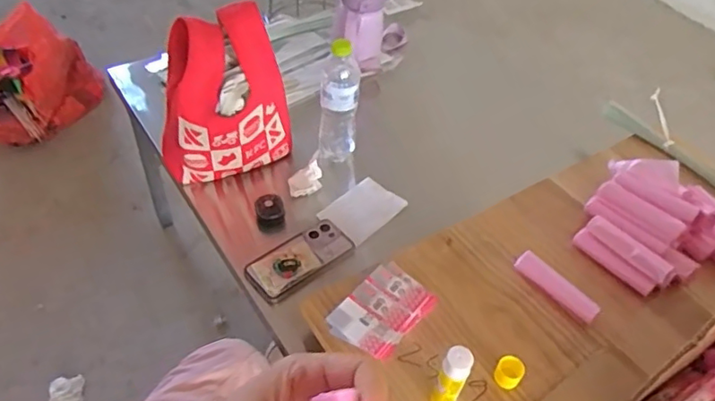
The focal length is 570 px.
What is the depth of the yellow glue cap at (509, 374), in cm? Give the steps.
Endpoints: (509, 354), (509, 390)
True span: about 4.3 cm
Span in the image = 390 - 354 = 36 px
Depth = focal length * true span / span in the image = 570 * 4.3 / 36 = 68.1 cm
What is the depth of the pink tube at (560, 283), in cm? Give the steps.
Endpoints: (518, 257), (594, 318)
True span: about 13.3 cm
Span in the image = sqrt((594 - 518)^2 + (318 - 257)^2) = 97 px
Depth = focal length * true span / span in the image = 570 * 13.3 / 97 = 78.2 cm
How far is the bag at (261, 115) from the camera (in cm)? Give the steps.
Endpoints: (230, 3), (228, 176)
True span: about 27.9 cm
Span in the image = sqrt((230 - 228)^2 + (176 - 3)^2) = 173 px
Depth = focal length * true span / span in the image = 570 * 27.9 / 173 = 91.9 cm
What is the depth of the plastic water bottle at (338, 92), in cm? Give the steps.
Endpoints: (343, 38), (334, 162)
True span: about 20.7 cm
Span in the image = sqrt((343 - 334)^2 + (162 - 38)^2) = 124 px
Depth = focal length * true span / span in the image = 570 * 20.7 / 124 = 95.2 cm
